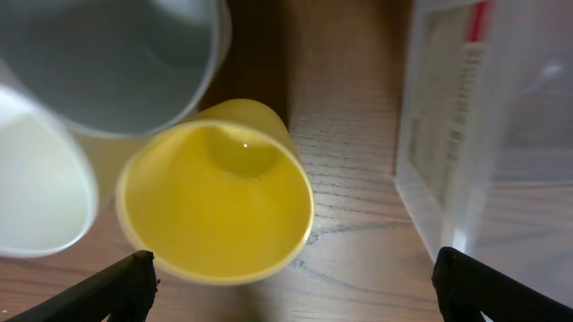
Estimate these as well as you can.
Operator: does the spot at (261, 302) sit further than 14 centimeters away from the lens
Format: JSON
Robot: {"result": true}
